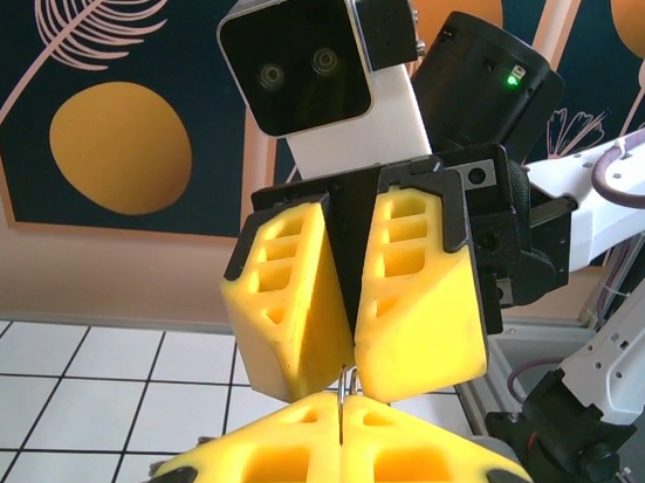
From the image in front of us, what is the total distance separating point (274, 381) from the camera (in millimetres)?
109

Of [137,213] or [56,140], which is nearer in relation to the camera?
[56,140]

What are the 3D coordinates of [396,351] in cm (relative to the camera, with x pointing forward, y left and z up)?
(9.8, -1.6, -2.4)

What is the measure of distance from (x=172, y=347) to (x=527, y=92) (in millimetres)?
549

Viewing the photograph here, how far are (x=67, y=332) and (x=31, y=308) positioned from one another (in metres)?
0.143

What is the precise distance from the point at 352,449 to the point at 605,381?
429mm

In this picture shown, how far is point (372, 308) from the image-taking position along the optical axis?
103 mm

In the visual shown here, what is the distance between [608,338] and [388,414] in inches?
16.51

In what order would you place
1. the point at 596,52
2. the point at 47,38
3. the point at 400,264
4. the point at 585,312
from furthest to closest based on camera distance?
the point at 585,312, the point at 596,52, the point at 47,38, the point at 400,264

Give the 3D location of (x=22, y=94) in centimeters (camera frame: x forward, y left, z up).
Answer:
(56.7, 36.4, 17.9)

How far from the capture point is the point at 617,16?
0.567 m

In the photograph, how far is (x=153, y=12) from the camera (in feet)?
1.751

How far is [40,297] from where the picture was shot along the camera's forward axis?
27.84 inches

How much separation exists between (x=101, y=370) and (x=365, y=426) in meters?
0.586

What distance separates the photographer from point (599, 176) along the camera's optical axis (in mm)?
278

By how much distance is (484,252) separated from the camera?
0.550ft

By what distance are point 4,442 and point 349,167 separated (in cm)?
50.8

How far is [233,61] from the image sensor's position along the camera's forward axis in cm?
15.3

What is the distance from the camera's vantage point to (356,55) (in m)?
0.147

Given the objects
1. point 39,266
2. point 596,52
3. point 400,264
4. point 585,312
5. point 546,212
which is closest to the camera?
point 400,264

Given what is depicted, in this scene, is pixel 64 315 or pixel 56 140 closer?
pixel 56 140

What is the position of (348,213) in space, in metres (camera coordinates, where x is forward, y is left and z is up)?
(0.168, -0.009, 0.010)
